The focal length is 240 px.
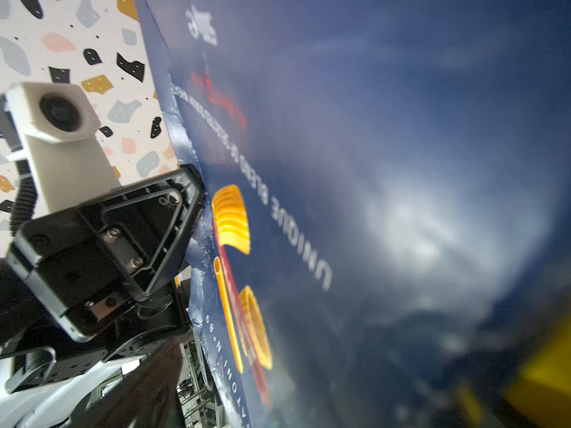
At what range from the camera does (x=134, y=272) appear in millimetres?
151

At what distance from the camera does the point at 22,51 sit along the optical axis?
36.8 centimetres

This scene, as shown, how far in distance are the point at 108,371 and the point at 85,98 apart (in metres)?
0.310

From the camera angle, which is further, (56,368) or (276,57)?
(56,368)

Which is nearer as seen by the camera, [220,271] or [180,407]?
[220,271]

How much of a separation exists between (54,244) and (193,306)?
0.320ft

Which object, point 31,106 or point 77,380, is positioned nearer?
point 31,106

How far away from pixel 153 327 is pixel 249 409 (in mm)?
192

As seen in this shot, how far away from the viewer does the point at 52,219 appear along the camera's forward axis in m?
0.138

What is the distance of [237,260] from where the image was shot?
0.394 feet

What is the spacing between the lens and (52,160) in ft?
0.511

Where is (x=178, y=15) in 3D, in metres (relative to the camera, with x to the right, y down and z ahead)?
(-0.037, -0.064, 0.085)

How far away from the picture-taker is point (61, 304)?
136mm

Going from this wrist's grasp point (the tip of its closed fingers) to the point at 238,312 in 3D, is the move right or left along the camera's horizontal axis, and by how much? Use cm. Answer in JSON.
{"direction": "left", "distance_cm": 3.0}

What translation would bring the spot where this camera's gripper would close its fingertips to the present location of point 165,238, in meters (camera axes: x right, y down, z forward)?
(-0.074, -0.036, 0.050)

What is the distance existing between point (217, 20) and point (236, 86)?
0.017m

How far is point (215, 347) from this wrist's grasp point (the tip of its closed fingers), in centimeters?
10.4

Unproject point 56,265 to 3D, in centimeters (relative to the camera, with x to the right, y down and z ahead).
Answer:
(-12.2, 2.6, 13.8)

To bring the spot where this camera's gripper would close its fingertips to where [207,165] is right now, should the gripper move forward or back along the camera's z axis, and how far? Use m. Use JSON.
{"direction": "forward", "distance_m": 0.028}

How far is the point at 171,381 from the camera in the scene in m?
0.091

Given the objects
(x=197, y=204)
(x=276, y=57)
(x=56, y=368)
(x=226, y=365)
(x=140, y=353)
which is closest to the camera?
(x=276, y=57)

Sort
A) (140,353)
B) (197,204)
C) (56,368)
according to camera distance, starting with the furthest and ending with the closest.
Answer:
1. (140,353)
2. (56,368)
3. (197,204)

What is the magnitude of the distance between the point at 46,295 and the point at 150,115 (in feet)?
1.416

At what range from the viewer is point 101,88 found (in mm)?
429

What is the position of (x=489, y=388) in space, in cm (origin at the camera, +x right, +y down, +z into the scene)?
(5.2, 4.2, 5.8)

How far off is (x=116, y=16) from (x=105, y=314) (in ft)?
1.459

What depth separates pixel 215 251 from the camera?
15.2 centimetres
